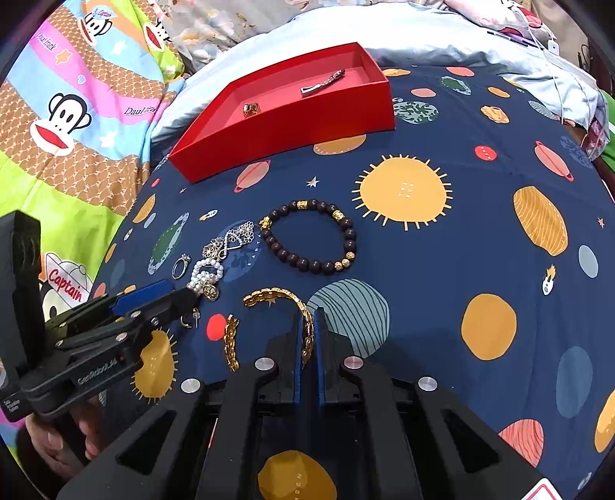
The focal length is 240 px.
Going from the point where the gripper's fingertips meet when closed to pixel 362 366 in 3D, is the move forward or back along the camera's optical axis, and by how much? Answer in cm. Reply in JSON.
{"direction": "back", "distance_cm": 5.2}

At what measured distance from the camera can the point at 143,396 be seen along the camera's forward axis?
0.141 meters

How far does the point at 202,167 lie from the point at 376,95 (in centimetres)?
19.4

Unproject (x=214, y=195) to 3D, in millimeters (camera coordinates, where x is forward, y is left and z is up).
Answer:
(225, 97, 65)

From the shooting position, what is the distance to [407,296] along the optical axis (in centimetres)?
11.9

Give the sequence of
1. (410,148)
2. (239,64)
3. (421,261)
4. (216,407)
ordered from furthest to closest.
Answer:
(239,64)
(410,148)
(421,261)
(216,407)

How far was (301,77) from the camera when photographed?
1.067 ft

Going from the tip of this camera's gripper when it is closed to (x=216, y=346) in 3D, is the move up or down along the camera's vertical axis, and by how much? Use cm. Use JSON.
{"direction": "down", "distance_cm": 2.2}

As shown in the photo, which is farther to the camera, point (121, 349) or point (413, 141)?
point (413, 141)

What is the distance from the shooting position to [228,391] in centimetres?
6.3

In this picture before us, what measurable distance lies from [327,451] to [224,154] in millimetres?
262

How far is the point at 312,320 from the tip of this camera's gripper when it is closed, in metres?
0.003

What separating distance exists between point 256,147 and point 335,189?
102 millimetres

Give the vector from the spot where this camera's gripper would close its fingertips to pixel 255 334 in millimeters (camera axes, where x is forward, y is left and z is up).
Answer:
(10, 34, -10)

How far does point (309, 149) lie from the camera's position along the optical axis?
206mm

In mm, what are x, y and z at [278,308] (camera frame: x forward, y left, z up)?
(143, 19, -30)

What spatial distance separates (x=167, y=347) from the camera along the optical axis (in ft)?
0.512

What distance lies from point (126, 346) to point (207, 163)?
20.8cm

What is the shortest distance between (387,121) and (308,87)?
16.9cm

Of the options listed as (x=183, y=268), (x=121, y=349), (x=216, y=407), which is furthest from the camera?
(x=183, y=268)

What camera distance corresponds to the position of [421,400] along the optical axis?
0.058 m

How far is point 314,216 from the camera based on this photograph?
6.52 inches

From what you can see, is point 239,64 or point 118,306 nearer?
point 118,306

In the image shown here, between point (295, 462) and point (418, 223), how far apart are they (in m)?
0.157

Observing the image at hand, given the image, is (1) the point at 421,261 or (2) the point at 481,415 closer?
(2) the point at 481,415

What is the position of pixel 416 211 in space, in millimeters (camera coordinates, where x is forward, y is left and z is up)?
(140, -69, 30)

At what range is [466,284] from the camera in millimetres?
109
